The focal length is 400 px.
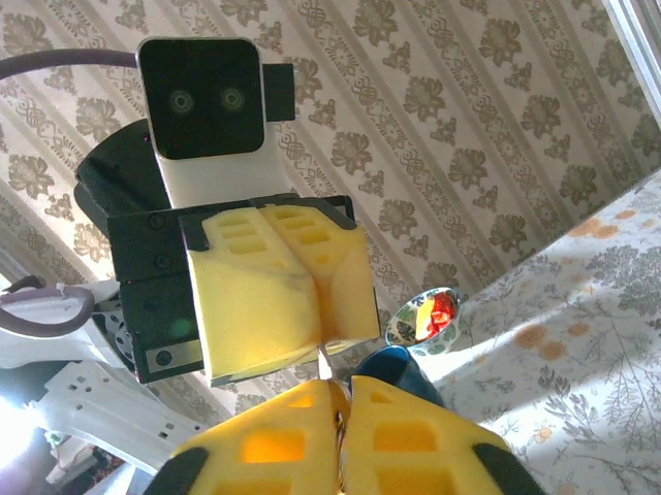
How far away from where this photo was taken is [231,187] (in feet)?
0.53

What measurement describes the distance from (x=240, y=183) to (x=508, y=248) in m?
0.64

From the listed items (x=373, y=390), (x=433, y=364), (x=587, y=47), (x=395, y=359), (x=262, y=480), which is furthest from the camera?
(x=587, y=47)

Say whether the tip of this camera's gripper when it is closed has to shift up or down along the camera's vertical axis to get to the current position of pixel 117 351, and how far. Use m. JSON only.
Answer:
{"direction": "down", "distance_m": 0.036}

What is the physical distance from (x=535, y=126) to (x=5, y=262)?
869 millimetres

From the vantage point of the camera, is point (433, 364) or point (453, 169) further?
point (453, 169)

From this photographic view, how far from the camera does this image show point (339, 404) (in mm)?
77

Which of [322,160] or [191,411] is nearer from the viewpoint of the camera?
[322,160]

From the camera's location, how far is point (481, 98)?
63.6cm

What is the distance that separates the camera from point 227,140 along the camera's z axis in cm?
15.5

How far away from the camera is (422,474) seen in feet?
0.19

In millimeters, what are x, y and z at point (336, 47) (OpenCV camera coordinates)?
(4, -300, 603)

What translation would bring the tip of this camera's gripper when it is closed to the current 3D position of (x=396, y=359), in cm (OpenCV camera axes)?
(7.8, 10.6, 41.4)

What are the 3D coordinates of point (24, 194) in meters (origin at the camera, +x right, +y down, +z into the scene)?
(-0.488, -0.084, 0.629)

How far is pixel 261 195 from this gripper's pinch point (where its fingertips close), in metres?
0.10

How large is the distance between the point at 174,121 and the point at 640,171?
79.9 cm

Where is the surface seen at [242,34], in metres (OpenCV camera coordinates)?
(-0.134, -0.313, 0.588)

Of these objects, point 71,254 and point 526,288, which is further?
point 71,254

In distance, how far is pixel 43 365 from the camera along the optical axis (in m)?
0.39

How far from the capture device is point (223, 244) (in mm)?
108

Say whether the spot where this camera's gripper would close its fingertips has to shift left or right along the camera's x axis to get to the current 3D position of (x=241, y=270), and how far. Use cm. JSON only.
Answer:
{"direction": "left", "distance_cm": 2.3}

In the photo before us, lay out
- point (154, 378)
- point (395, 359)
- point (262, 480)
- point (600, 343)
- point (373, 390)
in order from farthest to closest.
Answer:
point (395, 359) → point (600, 343) → point (154, 378) → point (373, 390) → point (262, 480)

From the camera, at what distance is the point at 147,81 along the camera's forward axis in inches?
5.44

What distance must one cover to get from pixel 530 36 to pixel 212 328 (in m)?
0.70

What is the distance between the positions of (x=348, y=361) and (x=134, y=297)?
62.6cm

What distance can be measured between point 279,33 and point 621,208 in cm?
56.4

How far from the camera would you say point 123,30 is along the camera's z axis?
1.890 feet
